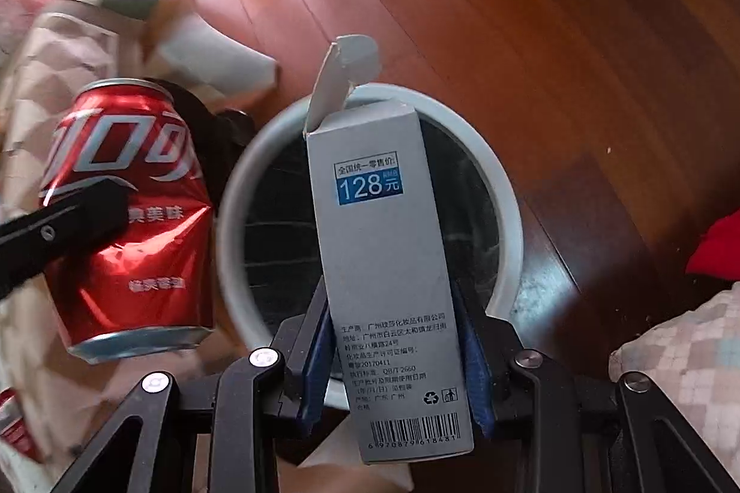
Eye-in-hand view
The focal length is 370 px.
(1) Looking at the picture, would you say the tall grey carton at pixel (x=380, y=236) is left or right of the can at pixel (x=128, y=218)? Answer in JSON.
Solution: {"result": "right"}
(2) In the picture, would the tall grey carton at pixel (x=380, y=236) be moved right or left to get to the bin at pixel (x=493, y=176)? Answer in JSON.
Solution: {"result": "right"}
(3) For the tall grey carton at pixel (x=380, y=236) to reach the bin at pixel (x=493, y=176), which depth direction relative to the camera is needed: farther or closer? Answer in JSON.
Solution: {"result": "farther"}
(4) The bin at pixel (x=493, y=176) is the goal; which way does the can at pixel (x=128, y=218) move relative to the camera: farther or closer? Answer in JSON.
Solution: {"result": "farther"}
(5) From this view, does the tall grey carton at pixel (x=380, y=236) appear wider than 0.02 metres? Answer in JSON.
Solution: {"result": true}
